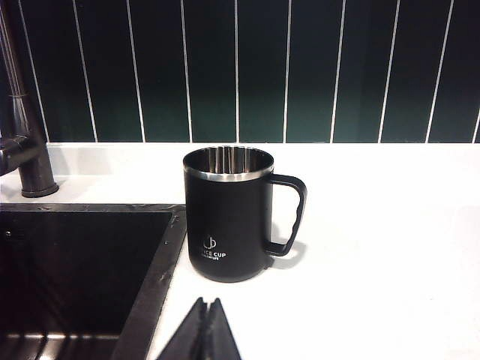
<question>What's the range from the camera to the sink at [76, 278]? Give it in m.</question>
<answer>0.470 m</answer>
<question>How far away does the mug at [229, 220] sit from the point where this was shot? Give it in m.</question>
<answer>0.289 m</answer>
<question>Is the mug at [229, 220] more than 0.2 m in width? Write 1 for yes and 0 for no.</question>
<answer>0</answer>
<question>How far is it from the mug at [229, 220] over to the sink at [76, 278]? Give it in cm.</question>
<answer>30.0 cm</answer>
